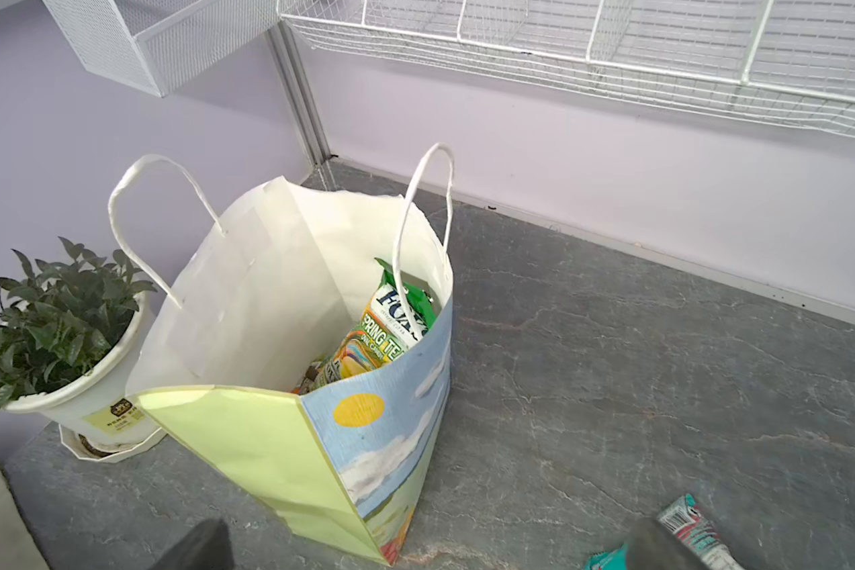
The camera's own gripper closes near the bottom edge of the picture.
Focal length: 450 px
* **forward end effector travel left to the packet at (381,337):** 26.1 cm
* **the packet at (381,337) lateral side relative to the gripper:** Left
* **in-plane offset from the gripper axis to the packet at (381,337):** 3.4 cm to the left, 11.9 cm down
